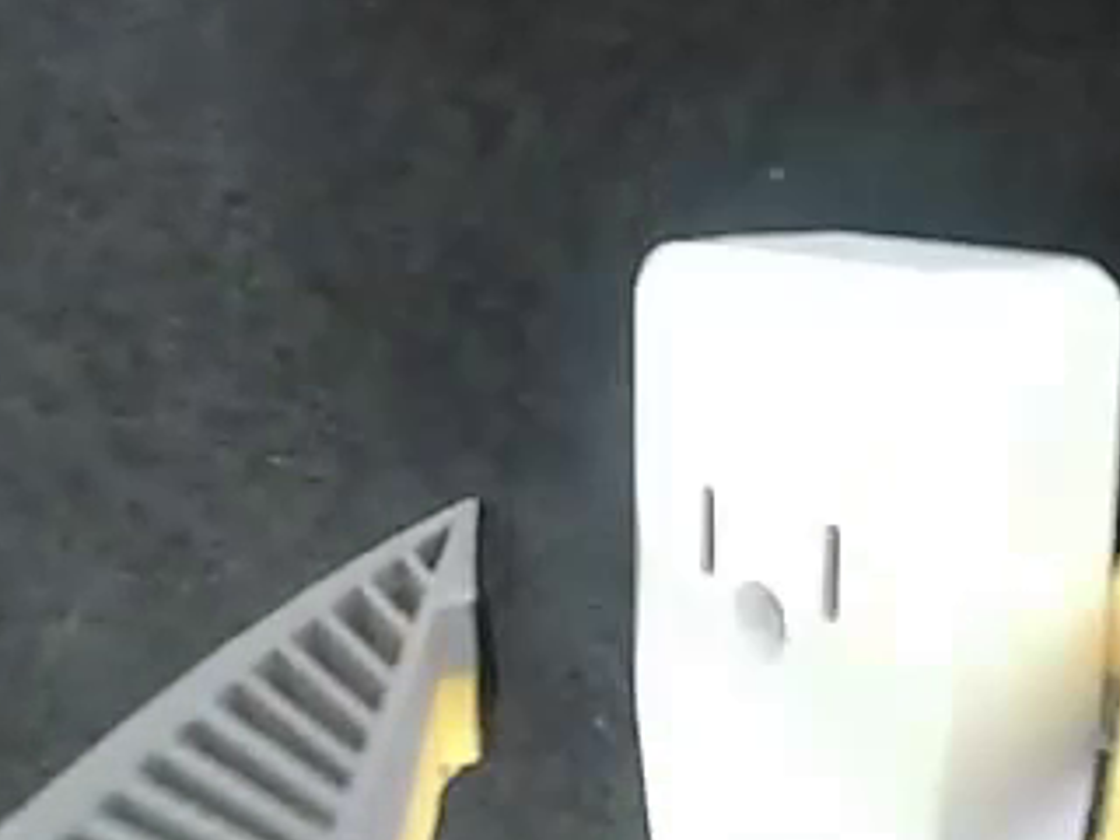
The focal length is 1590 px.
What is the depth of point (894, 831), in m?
0.107
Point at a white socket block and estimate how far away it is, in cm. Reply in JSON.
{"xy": [876, 418], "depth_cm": 10.4}
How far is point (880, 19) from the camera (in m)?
0.126
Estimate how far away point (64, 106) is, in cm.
13.8
